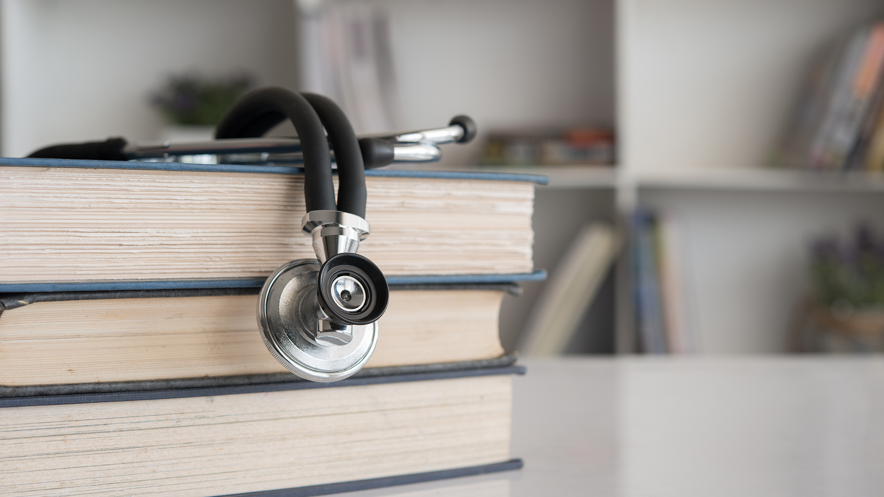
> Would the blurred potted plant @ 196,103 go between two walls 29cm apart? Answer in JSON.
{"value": true}
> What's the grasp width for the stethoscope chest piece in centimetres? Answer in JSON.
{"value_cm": 5}
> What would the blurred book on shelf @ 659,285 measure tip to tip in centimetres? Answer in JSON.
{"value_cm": 20}
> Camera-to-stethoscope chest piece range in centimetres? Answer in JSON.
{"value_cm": 30}
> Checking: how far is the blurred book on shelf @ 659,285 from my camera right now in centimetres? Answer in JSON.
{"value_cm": 120}
